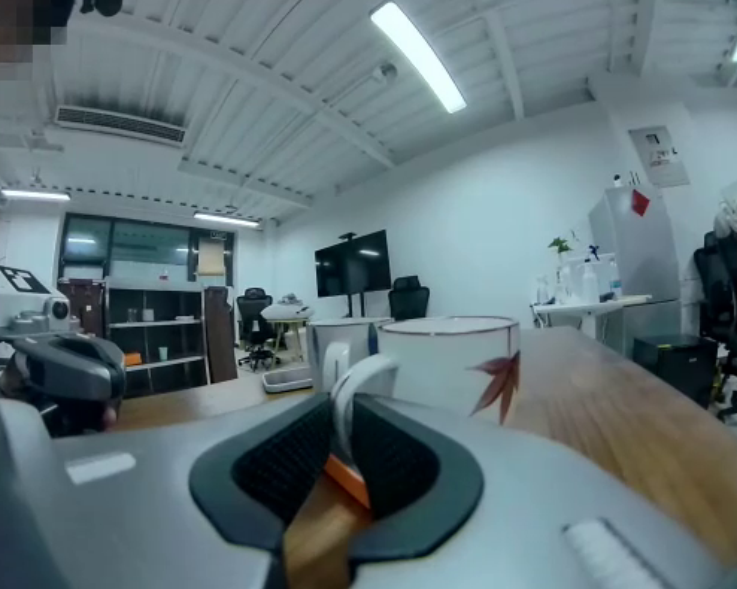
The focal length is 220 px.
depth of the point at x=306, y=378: 36 centimeters
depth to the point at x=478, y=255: 232 centimeters
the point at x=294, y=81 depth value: 155 centimeters
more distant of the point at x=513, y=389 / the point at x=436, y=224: the point at x=436, y=224
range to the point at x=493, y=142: 215 centimeters
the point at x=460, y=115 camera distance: 216 centimeters
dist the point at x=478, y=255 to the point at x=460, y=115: 169 centimeters
